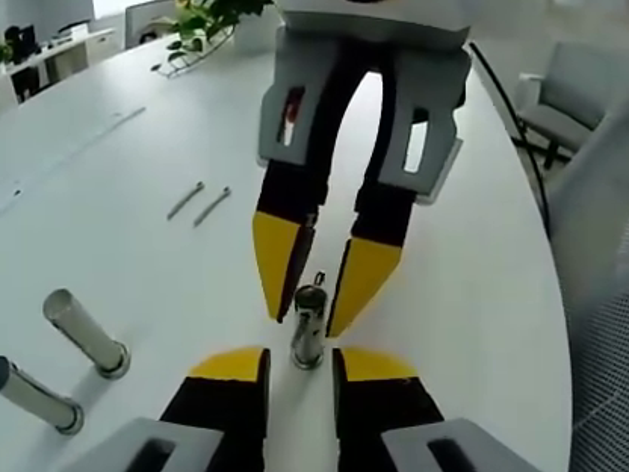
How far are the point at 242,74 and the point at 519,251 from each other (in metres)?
0.558

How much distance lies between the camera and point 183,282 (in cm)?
21.1

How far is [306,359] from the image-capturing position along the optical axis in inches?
6.59

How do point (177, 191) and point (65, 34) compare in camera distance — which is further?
point (65, 34)

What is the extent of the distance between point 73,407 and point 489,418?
0.242 m

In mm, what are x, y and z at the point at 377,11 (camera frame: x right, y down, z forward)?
(22, -74, 86)

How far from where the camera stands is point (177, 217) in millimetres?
259

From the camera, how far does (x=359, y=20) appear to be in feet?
0.312

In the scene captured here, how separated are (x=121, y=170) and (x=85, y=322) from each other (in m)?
0.241

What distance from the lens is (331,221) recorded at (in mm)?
262

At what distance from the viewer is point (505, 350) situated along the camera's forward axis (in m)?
0.177

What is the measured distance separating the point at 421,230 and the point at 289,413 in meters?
0.176

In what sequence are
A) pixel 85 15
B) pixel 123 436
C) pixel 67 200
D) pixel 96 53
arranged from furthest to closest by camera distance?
1. pixel 85 15
2. pixel 96 53
3. pixel 67 200
4. pixel 123 436

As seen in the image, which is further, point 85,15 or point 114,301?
point 85,15

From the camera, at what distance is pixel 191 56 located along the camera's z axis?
683 mm

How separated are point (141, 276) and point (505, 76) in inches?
97.36

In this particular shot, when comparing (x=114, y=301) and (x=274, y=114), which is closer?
(x=274, y=114)

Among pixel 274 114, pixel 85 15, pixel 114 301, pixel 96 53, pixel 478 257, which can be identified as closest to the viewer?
pixel 274 114

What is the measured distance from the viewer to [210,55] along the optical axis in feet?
2.328

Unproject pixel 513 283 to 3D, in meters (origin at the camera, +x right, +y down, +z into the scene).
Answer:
(0.157, 0.041, 0.217)

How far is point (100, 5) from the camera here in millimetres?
2477

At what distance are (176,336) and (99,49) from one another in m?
3.293

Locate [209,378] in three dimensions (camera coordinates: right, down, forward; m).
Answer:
(-0.030, 0.043, 0.084)
